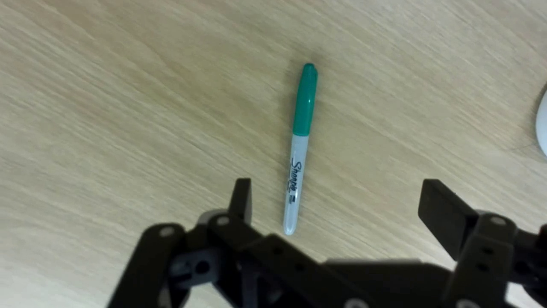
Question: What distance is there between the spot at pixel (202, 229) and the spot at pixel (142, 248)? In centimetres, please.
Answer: 2.3

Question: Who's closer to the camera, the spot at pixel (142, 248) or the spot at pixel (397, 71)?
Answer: spot at pixel (142, 248)

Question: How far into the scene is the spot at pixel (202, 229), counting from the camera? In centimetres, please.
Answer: 11.7

